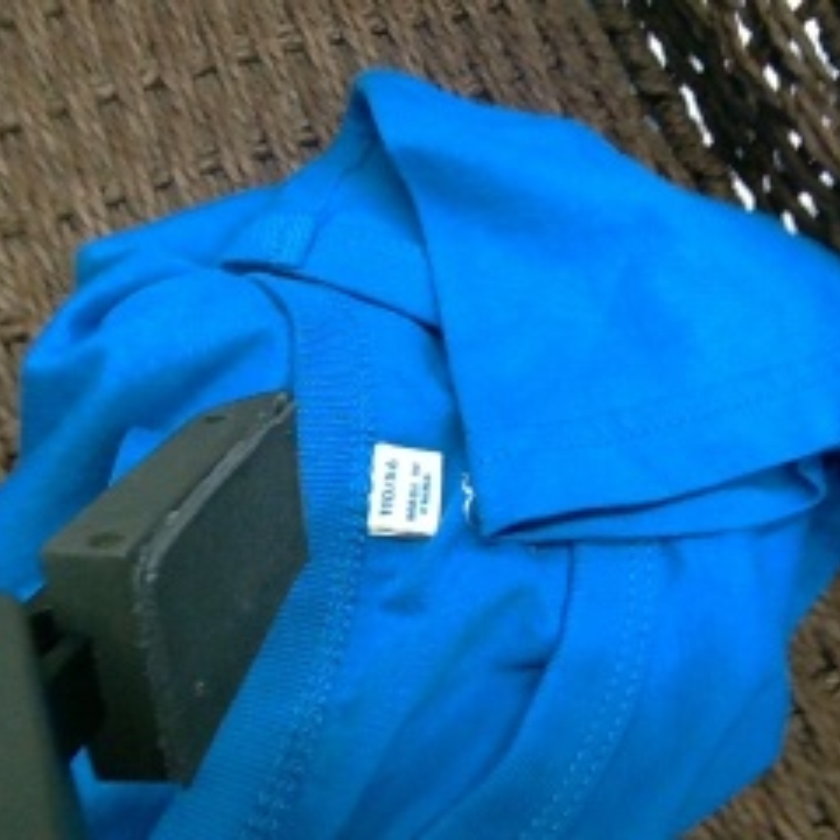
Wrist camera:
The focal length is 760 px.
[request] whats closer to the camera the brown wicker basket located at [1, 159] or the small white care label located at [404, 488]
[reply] The small white care label.
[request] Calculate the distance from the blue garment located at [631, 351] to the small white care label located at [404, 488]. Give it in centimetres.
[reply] About 5 cm.
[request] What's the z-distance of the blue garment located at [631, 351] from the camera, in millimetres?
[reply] About 146 mm.
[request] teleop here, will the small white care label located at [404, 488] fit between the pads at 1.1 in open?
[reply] Yes.
